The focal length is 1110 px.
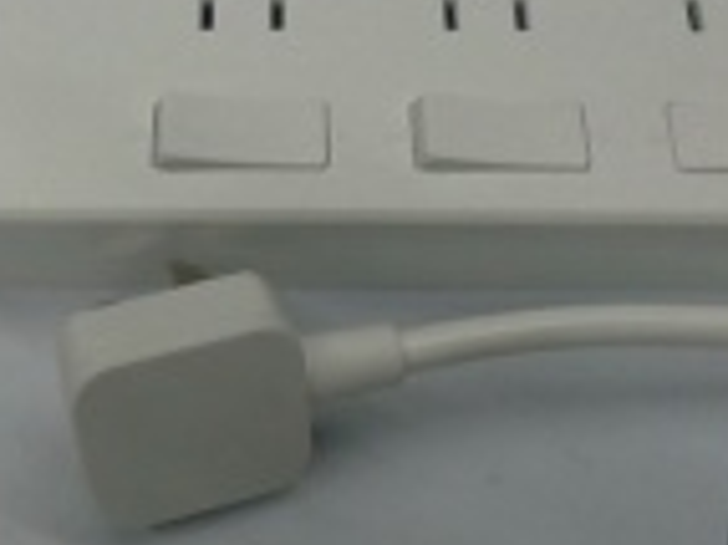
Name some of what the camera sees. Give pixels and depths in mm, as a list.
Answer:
- power strip (547, 48): 203 mm
- white plug (180, 394): 161 mm

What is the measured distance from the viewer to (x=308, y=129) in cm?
19.0

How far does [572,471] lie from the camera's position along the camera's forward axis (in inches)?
7.55

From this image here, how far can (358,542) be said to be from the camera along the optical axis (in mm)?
182

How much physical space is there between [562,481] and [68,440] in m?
0.085

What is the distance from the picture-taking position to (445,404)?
19.6 cm

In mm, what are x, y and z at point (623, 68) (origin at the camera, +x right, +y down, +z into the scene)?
(45, -35, 203)

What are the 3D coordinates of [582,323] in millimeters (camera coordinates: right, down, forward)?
(35, 9, 185)

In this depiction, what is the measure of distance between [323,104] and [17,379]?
72 millimetres

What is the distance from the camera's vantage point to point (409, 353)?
0.585ft

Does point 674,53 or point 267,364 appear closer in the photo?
point 267,364

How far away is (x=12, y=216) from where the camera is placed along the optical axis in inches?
7.09

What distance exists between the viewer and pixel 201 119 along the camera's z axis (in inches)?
7.42

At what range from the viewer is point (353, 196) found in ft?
0.608

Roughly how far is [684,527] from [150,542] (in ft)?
0.292

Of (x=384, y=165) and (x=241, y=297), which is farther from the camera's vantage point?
(x=384, y=165)

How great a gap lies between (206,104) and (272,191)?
0.78 inches

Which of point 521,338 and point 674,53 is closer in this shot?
point 521,338
